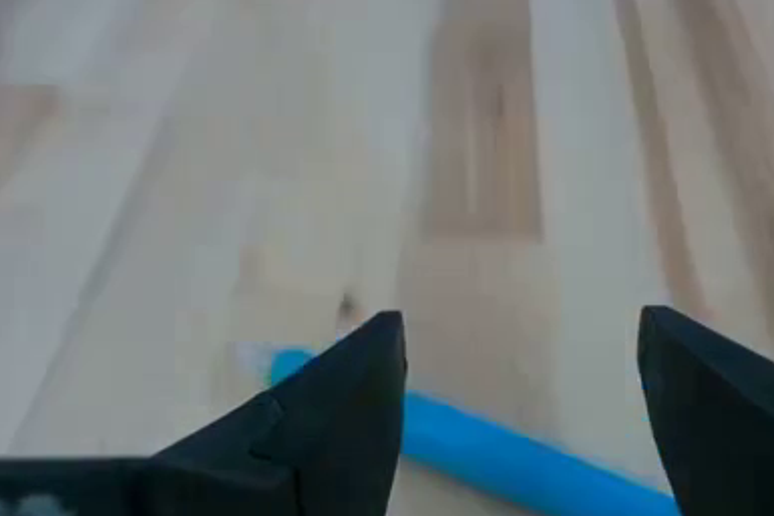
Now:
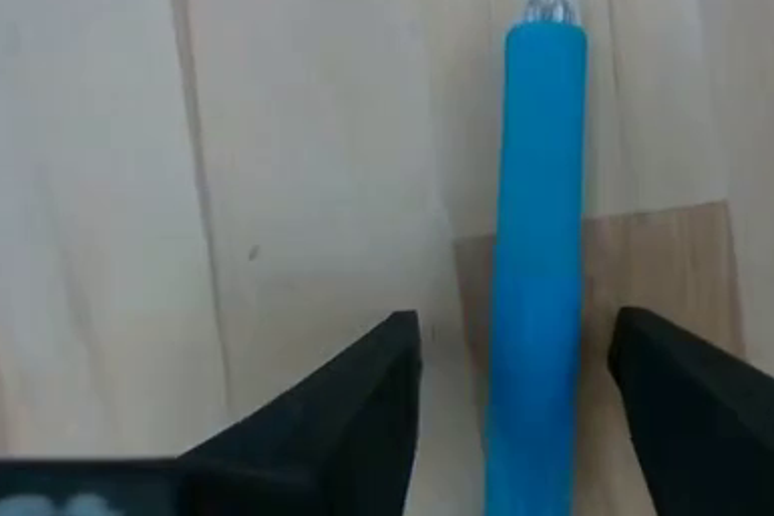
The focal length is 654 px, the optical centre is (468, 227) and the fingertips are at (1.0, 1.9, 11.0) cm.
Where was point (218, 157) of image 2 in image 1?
[58, 378]
